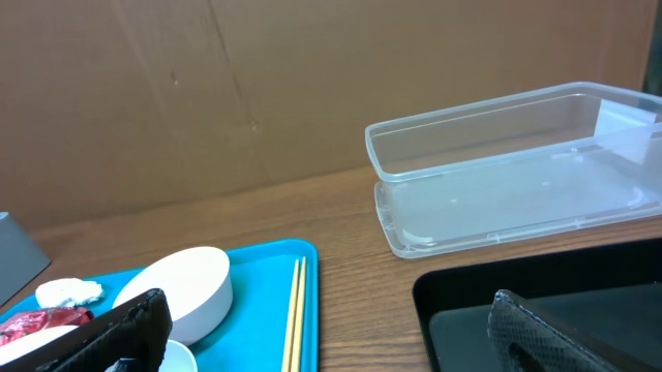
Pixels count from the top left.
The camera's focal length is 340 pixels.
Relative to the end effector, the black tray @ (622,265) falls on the right.
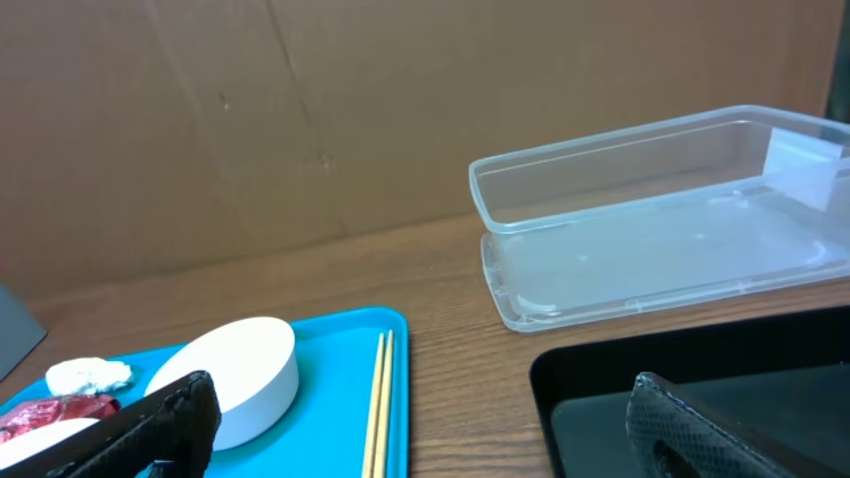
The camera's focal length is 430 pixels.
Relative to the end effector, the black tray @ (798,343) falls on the right.
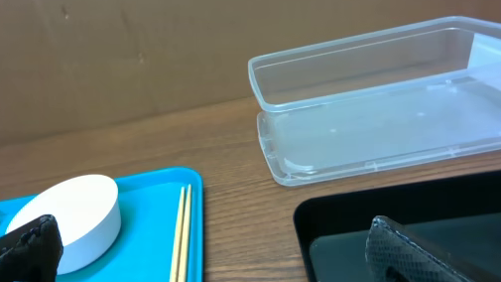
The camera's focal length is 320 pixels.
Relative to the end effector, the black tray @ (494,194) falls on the right.
